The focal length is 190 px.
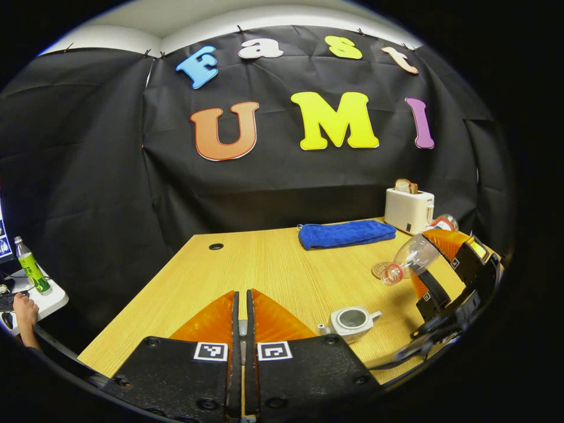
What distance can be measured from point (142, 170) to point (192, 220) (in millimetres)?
358

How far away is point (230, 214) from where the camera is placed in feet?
2.438

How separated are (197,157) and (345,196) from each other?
24.78 inches

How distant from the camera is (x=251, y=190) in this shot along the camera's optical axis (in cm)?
70.5

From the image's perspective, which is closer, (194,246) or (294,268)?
(294,268)

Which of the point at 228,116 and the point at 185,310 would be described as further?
the point at 228,116

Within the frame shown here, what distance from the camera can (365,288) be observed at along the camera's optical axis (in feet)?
1.150

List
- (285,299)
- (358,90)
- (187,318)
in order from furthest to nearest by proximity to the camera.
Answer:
(358,90), (285,299), (187,318)

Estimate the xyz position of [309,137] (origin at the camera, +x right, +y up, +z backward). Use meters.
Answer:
(0.117, 0.320, -0.676)

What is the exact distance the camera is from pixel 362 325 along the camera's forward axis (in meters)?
0.189

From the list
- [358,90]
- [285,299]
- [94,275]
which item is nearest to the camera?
[285,299]

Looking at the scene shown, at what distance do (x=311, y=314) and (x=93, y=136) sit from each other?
3.174ft

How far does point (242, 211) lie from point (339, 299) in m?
0.534

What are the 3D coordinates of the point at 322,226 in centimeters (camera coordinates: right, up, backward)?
(15.3, -6.2, -68.4)

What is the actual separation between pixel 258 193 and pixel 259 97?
0.475 m

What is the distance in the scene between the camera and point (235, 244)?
61.3 centimetres

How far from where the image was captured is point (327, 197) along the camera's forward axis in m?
0.719

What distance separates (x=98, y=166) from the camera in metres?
0.441

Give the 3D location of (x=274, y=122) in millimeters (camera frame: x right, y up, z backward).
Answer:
(-16, 400, -673)

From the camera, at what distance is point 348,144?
674 millimetres

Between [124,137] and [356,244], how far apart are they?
1.028 meters

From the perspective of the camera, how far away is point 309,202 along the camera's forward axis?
72.6 centimetres
